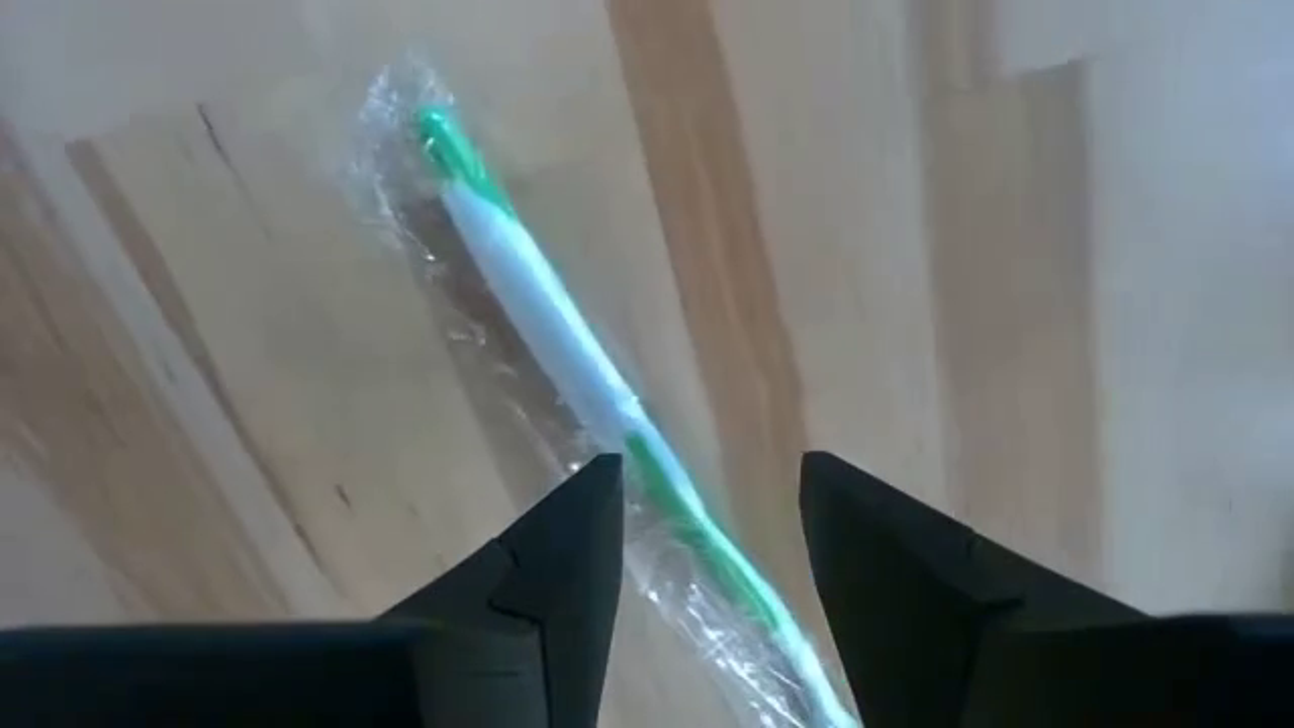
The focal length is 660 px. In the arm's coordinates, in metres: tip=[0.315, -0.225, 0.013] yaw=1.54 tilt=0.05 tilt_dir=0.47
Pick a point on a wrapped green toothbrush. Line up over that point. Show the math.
Wrapped green toothbrush: pixel (587, 395)
Where the gripper would land: (712, 417)
Offset right in the picture: about -0.024 m
Offset up in the picture: about 0.005 m
Picture right, in the arm's axes = (cos(yaw), sin(yaw)) = (cos(1.54), sin(1.54)) = (0.031, 1.000)
Picture up, in the arm's axes = (-sin(yaw), cos(yaw)) = (-1.000, 0.031)
Move = offset right * picture right + offset up * picture up = -0.024 * (0.031, 1.000) + 0.005 * (-1.000, 0.031) = (-0.006, -0.024) m
Goal = tip + move = (0.315, -0.225) + (-0.006, -0.024) = (0.309, -0.249) m
Length of the move = sqrt((-0.006)^2 + (-0.024)^2) = 0.025 m
Lined up before moving (within 0.02 m)? 0.025 >= 0.02, so no
